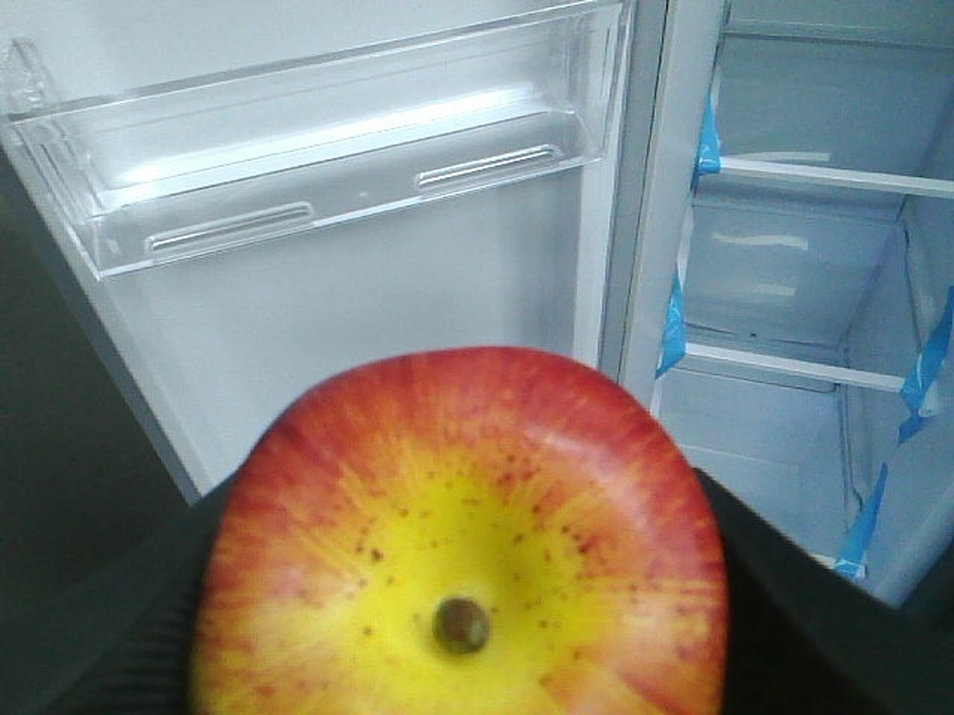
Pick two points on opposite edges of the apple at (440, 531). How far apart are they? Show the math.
Physical span ≈ 6.0 cm
Edge pixels: (218, 531), (717, 531)
Span in the image = 717 − 218 = 499 px
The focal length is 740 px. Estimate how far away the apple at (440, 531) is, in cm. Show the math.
Depth = focal length × physical span ÷ span in the image = 740 × 6.0 ÷ 499 = 8.9 cm
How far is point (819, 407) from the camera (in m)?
1.127
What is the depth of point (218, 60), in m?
0.358
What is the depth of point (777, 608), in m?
0.079
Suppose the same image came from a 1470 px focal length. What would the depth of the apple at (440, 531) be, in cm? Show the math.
Depth = focal length × physical span ÷ span in the image = 1470 × 6.0 ÷ 499 = 17.7 cm
